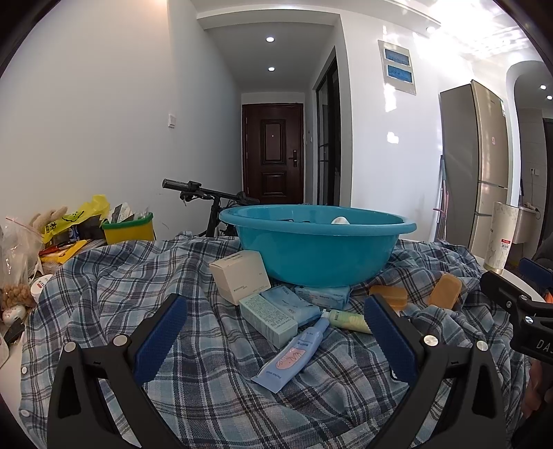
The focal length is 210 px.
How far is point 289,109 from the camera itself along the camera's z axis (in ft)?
12.245

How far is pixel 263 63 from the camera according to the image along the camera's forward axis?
7.565ft

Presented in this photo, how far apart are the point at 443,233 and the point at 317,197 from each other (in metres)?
2.157

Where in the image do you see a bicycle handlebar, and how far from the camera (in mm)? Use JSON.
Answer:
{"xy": [207, 192], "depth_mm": 808}

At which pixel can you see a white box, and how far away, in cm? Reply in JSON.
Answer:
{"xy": [238, 280], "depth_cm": 27.1}

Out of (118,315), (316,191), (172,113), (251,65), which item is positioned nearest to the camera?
(118,315)

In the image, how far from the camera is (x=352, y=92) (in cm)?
129.7

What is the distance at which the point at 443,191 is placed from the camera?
142.2 cm

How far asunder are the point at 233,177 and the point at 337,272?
331.4 centimetres

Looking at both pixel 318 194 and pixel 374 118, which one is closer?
pixel 374 118

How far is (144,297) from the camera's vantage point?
0.278m

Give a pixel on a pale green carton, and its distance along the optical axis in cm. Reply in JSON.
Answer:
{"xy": [268, 319], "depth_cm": 22.3}

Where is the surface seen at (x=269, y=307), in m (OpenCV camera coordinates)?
(-0.008, 0.089, 0.244)

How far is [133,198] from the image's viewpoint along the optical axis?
86.8 centimetres

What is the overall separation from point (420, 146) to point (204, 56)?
2.171 meters

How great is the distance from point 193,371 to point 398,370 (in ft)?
0.610

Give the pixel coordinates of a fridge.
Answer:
(484, 166)

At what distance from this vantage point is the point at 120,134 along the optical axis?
690 millimetres

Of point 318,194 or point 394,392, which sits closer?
point 394,392

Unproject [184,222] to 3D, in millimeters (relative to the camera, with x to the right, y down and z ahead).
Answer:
(-700, -79, 1511)

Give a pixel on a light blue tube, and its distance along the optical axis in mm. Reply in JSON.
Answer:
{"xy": [294, 354], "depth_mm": 191}

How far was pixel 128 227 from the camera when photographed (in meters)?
0.418

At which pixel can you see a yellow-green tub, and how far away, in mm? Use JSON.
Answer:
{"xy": [128, 230], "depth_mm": 420}
